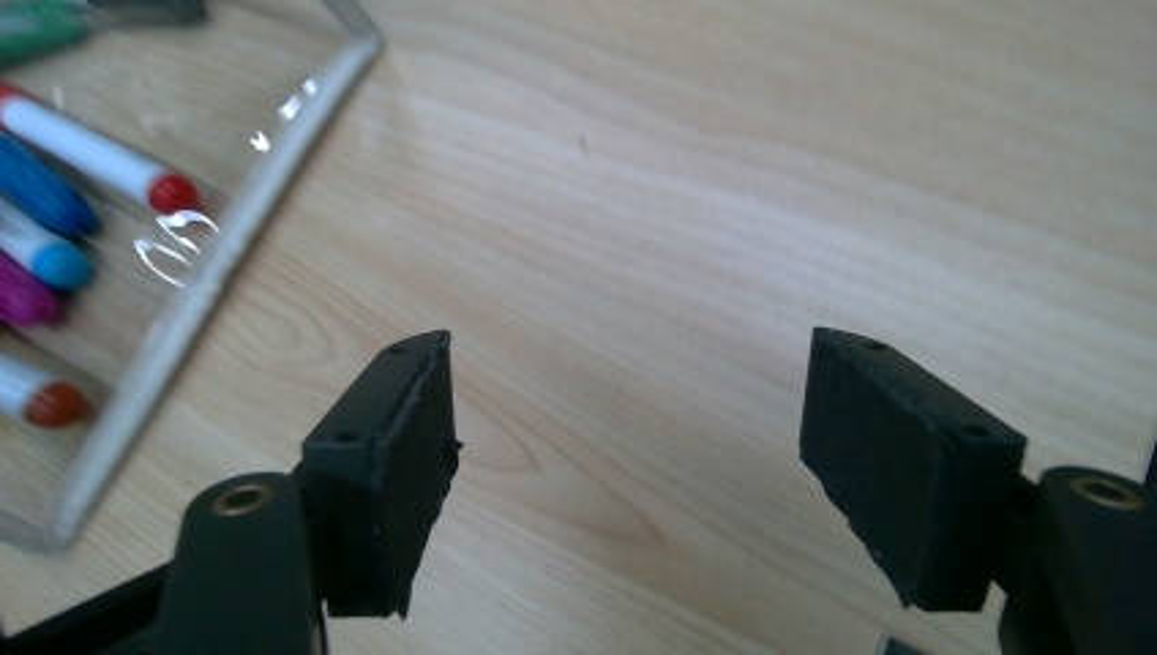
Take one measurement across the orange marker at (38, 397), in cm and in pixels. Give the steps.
Physical size ~ 1.5 cm
Opposite edges: (28, 421), (48, 376)
Apparent size = sqrt((48 - 28)**2 + (421 - 376)**2) = 49 px
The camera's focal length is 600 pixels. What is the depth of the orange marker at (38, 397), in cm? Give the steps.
Depth = focal length * physical size / apparent size = 600 * 1.5 / 49 = 18.4 cm
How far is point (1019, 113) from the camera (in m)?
0.187
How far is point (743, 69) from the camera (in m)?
0.204
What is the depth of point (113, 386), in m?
0.196
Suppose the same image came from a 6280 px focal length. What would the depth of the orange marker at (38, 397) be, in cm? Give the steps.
Depth = focal length * physical size / apparent size = 6280 * 1.5 / 49 = 192.2 cm
